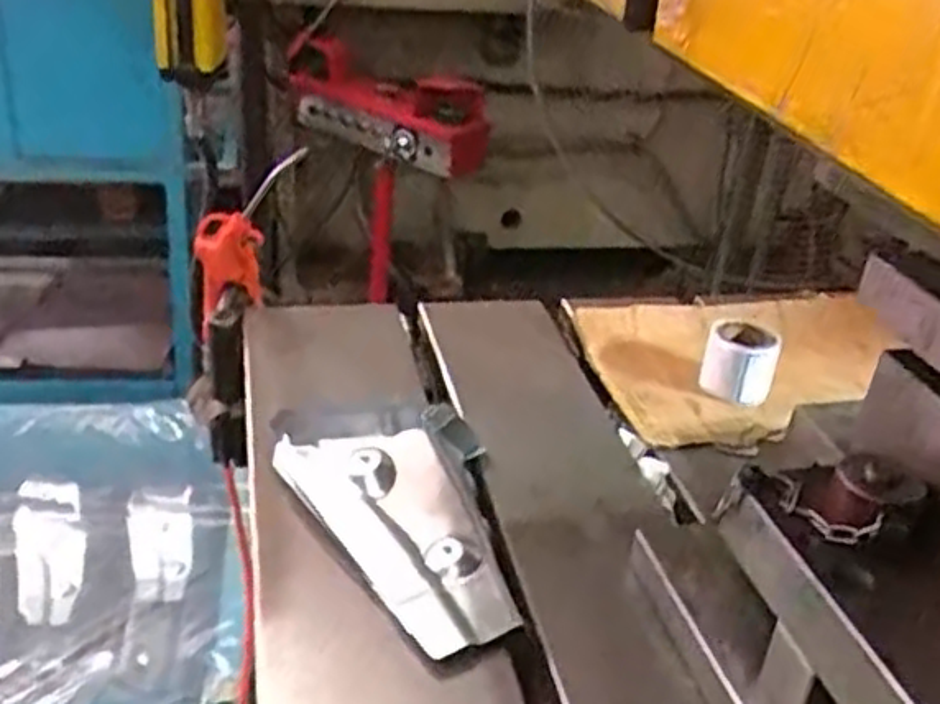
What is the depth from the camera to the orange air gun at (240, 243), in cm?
97.1
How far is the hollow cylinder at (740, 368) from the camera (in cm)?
89.1
